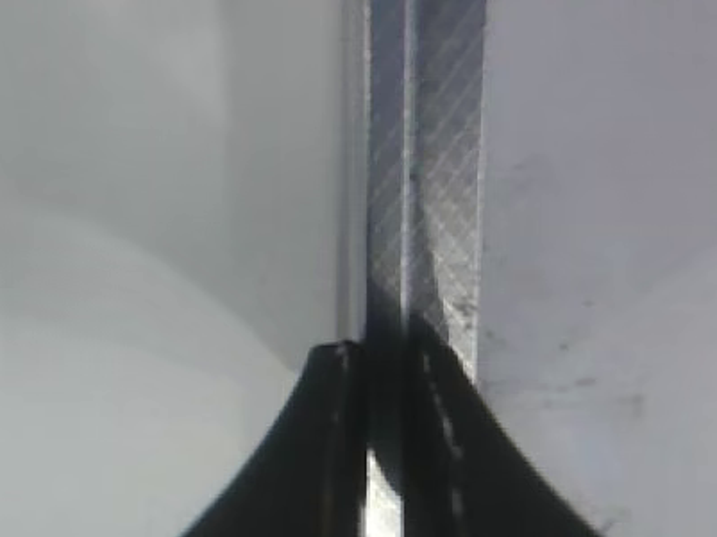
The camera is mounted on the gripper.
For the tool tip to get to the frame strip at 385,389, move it 0 millimeters left, 1 millimeter up and 10 millimeters forward.
